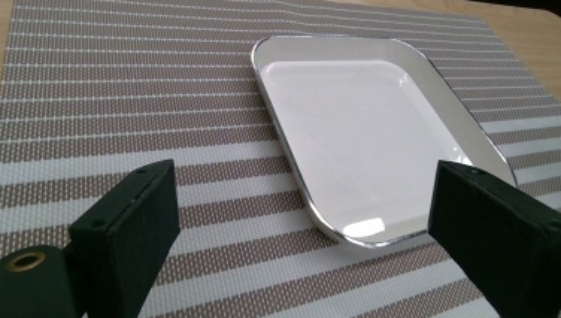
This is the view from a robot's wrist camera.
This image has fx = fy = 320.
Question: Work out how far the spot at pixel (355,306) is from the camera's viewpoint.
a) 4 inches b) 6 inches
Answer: b) 6 inches

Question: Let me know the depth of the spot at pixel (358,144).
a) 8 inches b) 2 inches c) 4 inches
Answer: a) 8 inches

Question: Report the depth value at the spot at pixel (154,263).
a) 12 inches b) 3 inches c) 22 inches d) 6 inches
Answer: b) 3 inches

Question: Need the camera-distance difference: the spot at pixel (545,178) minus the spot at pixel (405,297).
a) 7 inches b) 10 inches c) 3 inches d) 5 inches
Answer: c) 3 inches

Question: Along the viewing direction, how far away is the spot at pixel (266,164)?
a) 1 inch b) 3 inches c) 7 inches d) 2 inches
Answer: c) 7 inches

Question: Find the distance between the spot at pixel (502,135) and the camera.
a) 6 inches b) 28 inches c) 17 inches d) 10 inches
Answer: d) 10 inches

